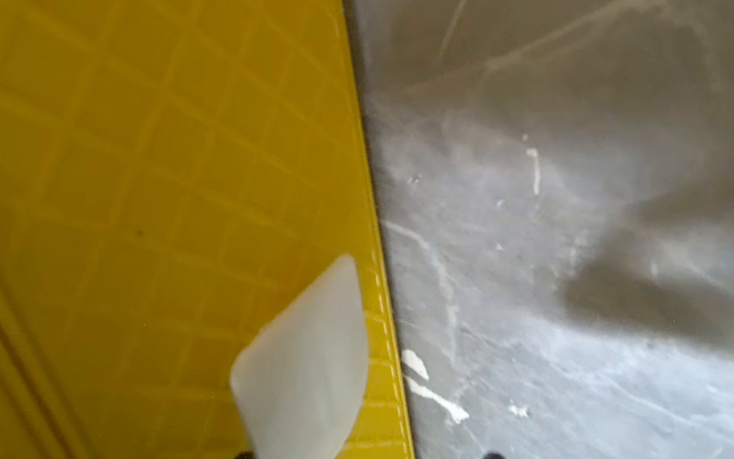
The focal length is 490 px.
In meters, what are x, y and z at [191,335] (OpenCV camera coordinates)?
(-0.029, 0.016, 0.083)

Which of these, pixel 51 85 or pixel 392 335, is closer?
pixel 51 85

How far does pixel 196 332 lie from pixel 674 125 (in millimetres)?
83

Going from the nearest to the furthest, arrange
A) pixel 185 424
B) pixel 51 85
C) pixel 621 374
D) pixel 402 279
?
pixel 51 85 → pixel 185 424 → pixel 621 374 → pixel 402 279

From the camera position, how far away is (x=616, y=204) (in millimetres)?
89

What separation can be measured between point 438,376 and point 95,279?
9.6 cm

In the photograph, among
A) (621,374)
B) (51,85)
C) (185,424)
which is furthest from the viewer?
(621,374)

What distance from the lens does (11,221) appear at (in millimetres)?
59

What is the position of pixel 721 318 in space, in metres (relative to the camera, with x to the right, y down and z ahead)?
(0.061, 0.014, 0.088)

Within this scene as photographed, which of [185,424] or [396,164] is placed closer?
[185,424]

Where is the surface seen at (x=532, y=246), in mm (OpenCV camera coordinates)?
(34, 3, 103)

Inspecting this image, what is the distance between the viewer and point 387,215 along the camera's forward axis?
12.1cm

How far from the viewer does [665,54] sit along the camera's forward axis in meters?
0.07

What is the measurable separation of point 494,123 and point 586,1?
0.082 feet

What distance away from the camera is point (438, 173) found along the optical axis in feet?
0.35

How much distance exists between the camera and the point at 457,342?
0.13m

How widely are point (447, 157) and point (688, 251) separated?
4.5cm

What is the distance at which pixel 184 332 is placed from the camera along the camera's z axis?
0.08m

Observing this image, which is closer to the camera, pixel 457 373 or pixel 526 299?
pixel 526 299

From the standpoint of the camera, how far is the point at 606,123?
0.275 ft

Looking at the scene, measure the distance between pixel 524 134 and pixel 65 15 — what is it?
2.96 inches

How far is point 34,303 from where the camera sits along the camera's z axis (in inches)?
2.46
